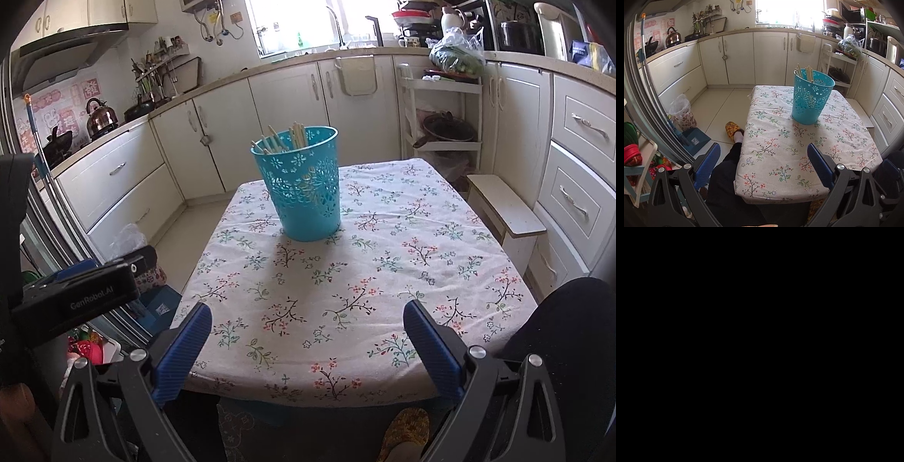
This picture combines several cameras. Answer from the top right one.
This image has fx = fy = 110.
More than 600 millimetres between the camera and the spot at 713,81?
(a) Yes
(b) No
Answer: a
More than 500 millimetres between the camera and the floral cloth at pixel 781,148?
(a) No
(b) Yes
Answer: a
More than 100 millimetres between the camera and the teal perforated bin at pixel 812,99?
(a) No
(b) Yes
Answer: b
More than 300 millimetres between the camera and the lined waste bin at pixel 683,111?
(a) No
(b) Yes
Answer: b
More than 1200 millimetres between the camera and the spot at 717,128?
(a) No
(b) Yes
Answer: a
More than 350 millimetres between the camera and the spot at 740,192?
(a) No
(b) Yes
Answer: a
